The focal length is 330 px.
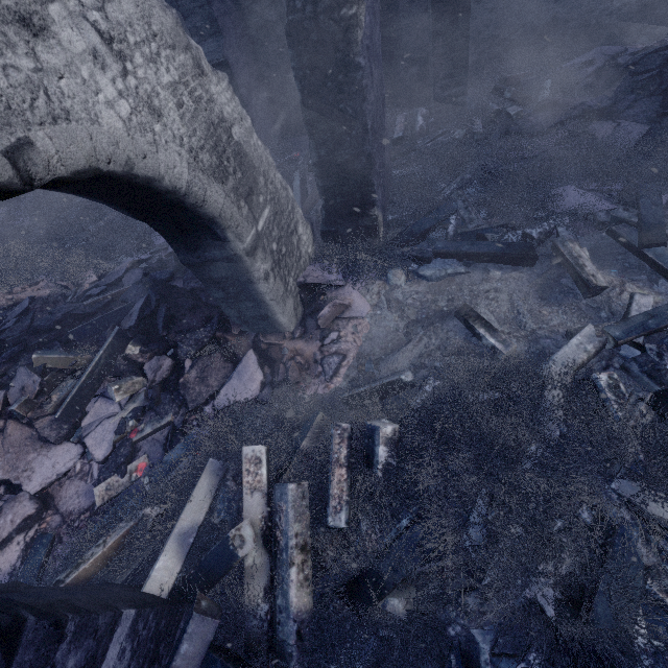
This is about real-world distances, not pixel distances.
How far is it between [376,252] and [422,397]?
242cm

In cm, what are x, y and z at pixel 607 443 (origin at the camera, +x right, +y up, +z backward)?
(216, -86, -263)

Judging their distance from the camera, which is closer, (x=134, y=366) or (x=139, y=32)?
(x=139, y=32)

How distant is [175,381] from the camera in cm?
448

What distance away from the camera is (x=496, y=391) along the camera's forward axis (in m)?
3.26

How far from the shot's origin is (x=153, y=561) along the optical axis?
10.0ft

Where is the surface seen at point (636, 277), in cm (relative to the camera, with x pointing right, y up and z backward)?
(345, 65, -381)

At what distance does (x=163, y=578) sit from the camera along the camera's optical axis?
2.77m

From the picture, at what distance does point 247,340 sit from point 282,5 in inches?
272

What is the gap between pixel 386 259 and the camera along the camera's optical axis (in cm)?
494

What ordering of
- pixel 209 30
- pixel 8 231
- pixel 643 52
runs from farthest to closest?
pixel 8 231
pixel 209 30
pixel 643 52

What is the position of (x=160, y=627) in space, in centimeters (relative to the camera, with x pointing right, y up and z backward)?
(-128, -216, -246)

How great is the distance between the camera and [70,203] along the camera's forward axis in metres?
9.21

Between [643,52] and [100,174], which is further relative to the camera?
[643,52]

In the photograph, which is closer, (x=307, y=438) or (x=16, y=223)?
(x=307, y=438)

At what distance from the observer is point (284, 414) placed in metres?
3.75

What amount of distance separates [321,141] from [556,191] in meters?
3.24

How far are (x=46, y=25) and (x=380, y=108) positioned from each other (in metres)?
3.96

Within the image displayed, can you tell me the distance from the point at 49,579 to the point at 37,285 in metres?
5.94

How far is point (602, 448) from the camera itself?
2.76 m

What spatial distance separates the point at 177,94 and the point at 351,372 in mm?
3050

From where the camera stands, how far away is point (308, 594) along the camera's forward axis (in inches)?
101

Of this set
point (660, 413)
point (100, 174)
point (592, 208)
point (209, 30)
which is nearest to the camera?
point (100, 174)
